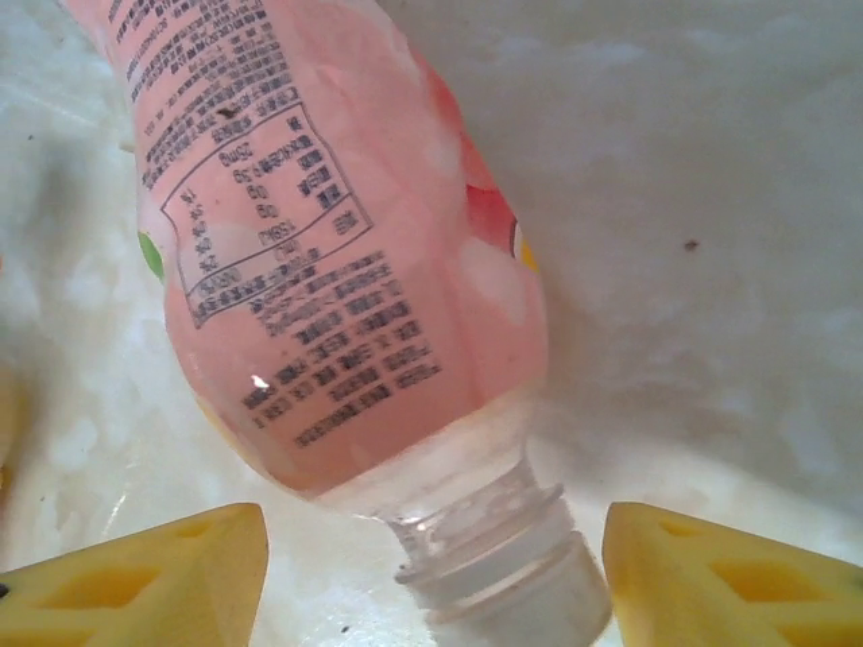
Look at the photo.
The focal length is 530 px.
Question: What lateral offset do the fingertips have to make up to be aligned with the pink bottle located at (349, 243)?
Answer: 0.5 inches left, approximately.

